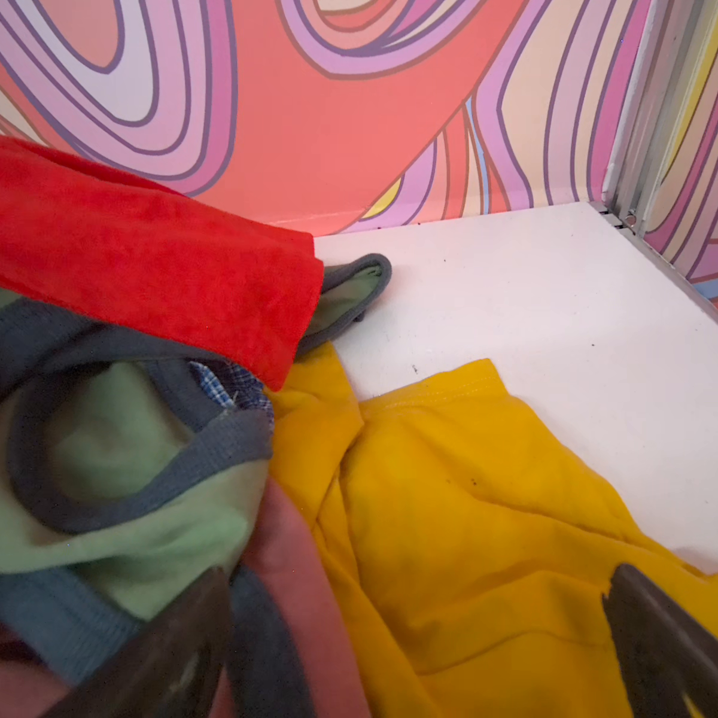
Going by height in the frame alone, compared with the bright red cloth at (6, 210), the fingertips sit lower.
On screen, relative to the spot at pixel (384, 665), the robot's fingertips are higher.
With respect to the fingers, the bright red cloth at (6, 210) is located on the left.
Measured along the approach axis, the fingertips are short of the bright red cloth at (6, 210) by 0.08 m.
